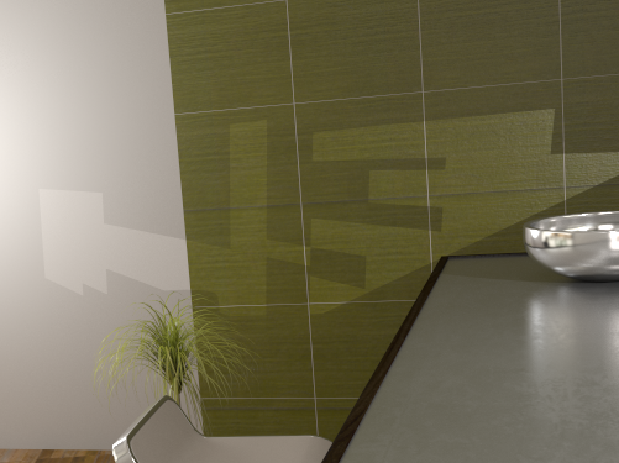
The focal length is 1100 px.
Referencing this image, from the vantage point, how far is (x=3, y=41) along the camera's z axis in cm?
479

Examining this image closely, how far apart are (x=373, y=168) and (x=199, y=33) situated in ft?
3.01

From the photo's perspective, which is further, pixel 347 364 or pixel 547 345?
pixel 347 364

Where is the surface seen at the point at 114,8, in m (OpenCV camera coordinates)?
(-0.83, -0.95, 4.67)

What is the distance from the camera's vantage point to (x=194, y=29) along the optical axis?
461 centimetres

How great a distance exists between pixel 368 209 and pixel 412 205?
175 millimetres

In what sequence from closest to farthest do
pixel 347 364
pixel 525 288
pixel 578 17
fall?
pixel 525 288 < pixel 578 17 < pixel 347 364

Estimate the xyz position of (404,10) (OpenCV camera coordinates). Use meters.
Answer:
(0.37, -0.86, 4.44)

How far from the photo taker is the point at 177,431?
2454 millimetres

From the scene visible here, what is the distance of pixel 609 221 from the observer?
2.23 meters

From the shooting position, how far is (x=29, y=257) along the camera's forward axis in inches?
193

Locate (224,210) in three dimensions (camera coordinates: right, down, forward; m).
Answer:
(-0.36, -0.09, 4.69)

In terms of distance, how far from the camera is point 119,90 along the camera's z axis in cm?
471

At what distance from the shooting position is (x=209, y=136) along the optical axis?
466 centimetres

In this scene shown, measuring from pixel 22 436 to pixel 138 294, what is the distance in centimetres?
93

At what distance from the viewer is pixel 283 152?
460 cm

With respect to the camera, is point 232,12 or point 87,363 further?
point 87,363

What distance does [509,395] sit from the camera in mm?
1338

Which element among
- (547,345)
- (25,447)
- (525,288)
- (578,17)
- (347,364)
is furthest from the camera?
(25,447)

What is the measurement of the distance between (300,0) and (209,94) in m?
0.53

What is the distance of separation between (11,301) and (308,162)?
1.54 metres

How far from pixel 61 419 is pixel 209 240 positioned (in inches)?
44.6

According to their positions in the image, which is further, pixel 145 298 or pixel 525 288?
pixel 145 298
